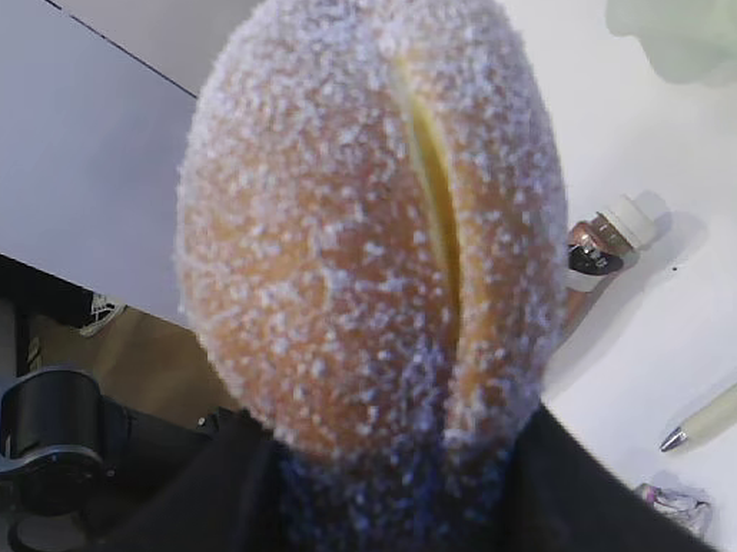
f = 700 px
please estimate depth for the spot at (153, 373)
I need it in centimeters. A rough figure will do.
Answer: The camera sees the spot at (153, 373) at a depth of 253 cm.
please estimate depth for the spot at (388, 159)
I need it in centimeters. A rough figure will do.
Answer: The camera sees the spot at (388, 159) at a depth of 8 cm.
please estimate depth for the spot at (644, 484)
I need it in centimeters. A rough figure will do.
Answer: The camera sees the spot at (644, 484) at a depth of 36 cm.
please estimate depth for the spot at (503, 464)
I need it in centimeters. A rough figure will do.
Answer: The camera sees the spot at (503, 464) at a depth of 9 cm.
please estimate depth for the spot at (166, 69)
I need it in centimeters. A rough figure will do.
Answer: The camera sees the spot at (166, 69) at a depth of 110 cm.
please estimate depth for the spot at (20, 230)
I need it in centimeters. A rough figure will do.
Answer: The camera sees the spot at (20, 230) at a depth of 115 cm.
